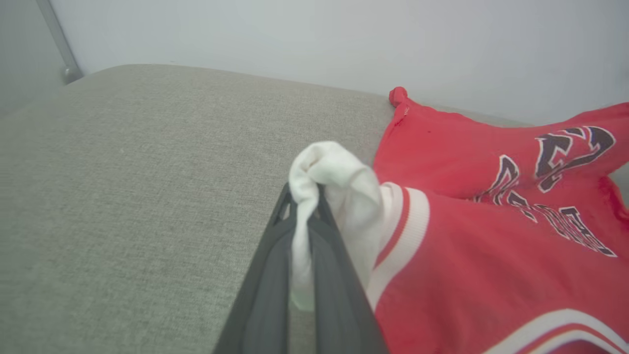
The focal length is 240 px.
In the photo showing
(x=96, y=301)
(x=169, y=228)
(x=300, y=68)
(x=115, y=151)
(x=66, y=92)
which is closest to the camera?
(x=96, y=301)

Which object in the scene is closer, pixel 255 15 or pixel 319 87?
pixel 319 87

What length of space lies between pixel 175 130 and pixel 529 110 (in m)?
0.81

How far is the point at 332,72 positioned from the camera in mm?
582

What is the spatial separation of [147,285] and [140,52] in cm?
65.6

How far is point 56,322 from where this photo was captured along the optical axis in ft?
0.40

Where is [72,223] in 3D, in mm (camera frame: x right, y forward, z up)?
(-170, 164, -40)

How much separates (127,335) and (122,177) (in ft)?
0.41

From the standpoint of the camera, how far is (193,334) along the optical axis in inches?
5.13

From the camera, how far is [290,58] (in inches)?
22.43

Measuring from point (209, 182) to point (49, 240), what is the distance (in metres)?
0.11

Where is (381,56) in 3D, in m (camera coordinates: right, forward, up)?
(0.159, 0.553, 0.257)

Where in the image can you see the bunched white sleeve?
(338, 177)

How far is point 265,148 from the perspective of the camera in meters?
0.25

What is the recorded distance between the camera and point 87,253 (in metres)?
0.15

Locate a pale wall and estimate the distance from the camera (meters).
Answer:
(295,34), 0.537 meters

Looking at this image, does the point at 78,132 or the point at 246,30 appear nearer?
the point at 78,132

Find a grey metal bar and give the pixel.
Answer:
[56,39]

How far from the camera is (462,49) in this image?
53.3 centimetres

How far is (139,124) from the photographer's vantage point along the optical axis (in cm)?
25.6
